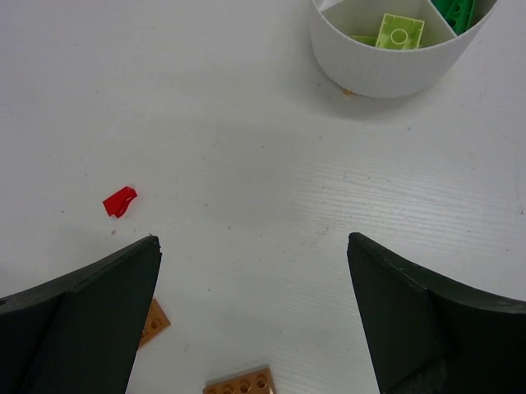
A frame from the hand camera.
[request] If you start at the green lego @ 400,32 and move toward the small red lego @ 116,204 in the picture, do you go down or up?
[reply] down
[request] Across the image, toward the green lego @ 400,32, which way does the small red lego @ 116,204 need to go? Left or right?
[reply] right
